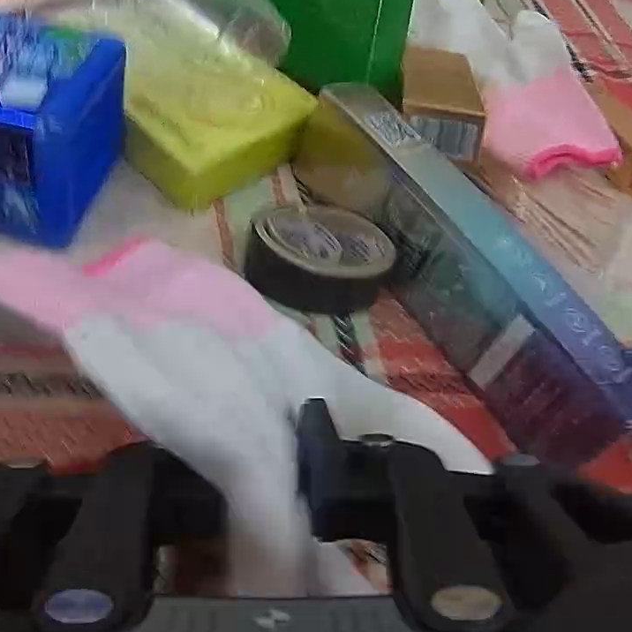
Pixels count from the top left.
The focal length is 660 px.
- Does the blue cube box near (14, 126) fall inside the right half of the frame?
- no
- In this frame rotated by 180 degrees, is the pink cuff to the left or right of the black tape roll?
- right
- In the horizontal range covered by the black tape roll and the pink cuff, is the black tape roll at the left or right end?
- right
